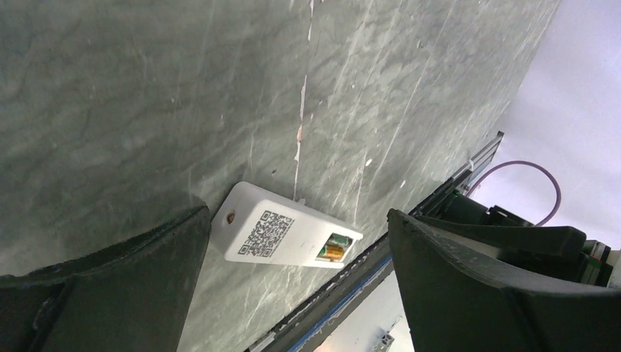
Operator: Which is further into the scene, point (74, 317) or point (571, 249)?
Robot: point (571, 249)
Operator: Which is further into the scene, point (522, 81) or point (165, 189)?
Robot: point (522, 81)
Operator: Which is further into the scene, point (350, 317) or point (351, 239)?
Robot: point (350, 317)
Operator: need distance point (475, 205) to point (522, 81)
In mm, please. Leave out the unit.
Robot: 274
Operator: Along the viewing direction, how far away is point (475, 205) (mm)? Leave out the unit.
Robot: 501
